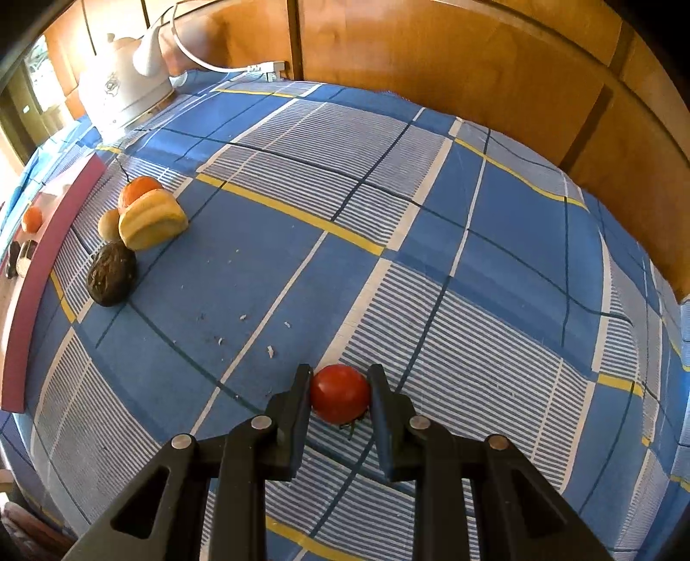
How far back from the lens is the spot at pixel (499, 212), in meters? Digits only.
0.166
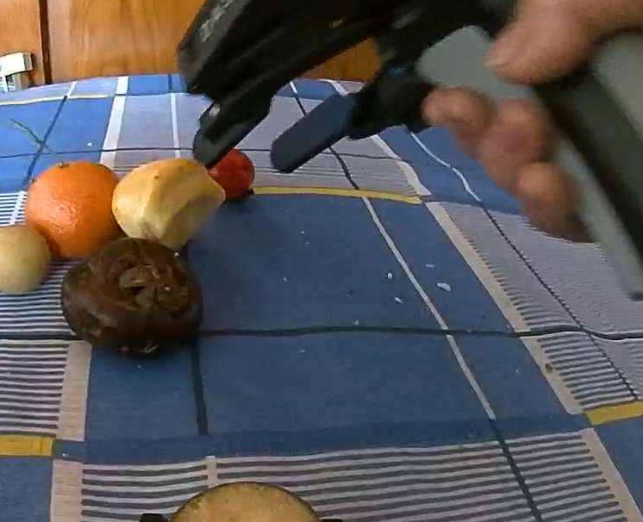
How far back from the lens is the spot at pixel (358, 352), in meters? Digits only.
0.178
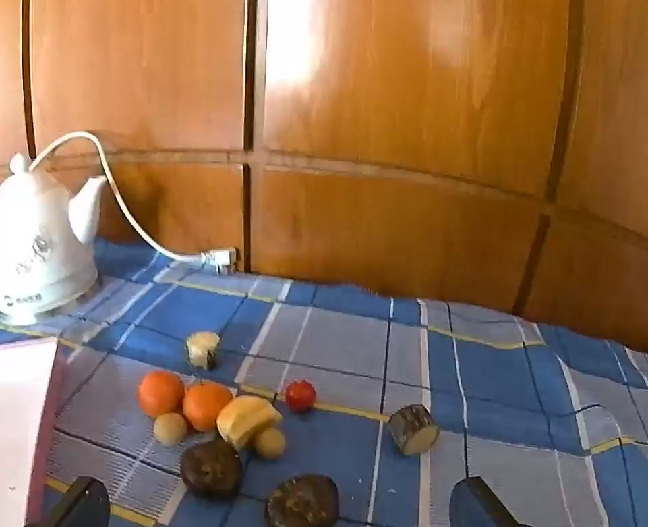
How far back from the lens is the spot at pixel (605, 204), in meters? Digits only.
0.465
